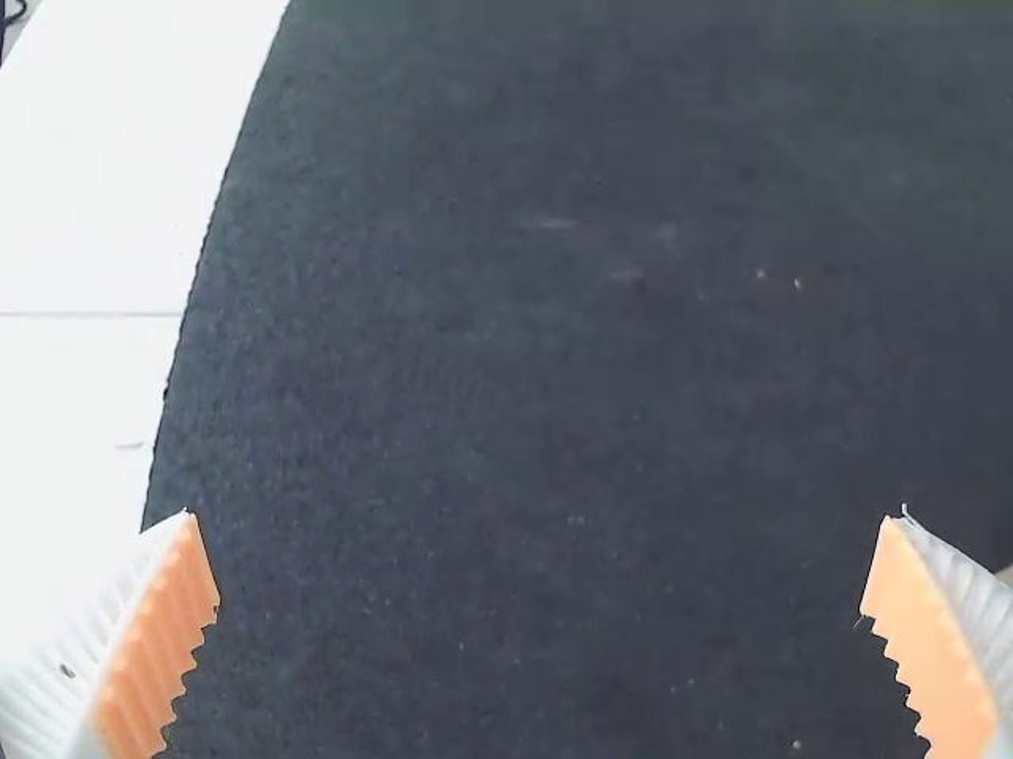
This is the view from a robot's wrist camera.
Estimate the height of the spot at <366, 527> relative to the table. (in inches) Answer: 0.0
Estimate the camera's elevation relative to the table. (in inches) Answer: 14.1
